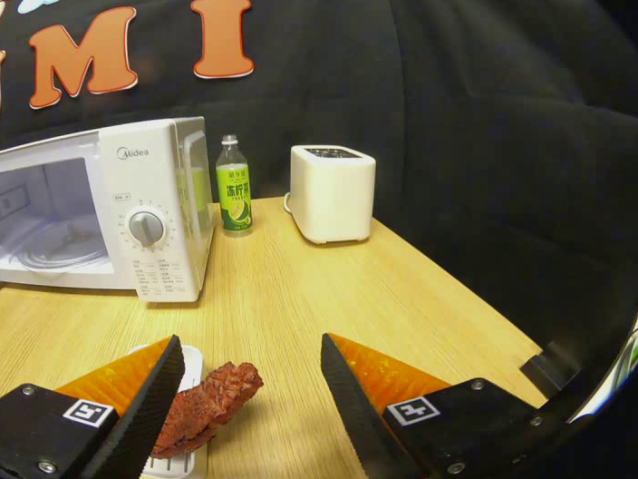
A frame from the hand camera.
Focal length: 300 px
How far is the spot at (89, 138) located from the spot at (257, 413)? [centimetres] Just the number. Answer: 35.5
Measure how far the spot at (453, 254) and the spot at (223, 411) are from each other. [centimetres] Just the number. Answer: 78.3
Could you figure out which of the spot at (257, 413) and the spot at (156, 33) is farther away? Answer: spot at (156, 33)
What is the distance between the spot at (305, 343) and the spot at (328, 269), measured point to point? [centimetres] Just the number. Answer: 16.1
